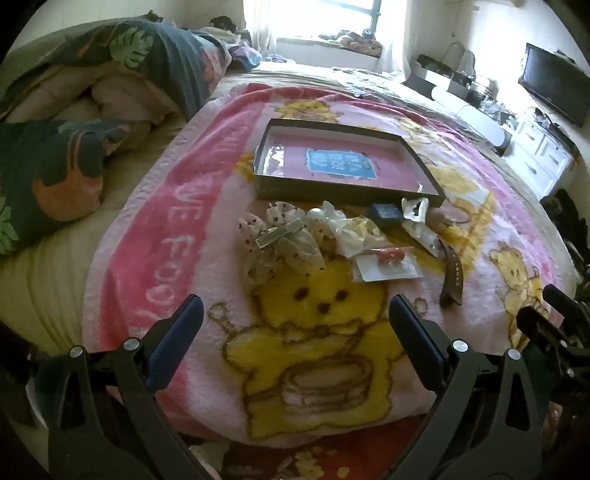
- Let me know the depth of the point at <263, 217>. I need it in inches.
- 11.2 inches.
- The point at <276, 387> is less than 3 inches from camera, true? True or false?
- False.
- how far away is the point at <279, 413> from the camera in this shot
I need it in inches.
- 5.9 inches.
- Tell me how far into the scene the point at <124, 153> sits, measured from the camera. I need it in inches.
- 15.9 inches.
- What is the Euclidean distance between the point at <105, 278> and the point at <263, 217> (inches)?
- 8.2 inches.
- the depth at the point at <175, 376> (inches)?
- 6.1 inches.
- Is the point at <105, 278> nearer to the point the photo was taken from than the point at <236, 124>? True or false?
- True.
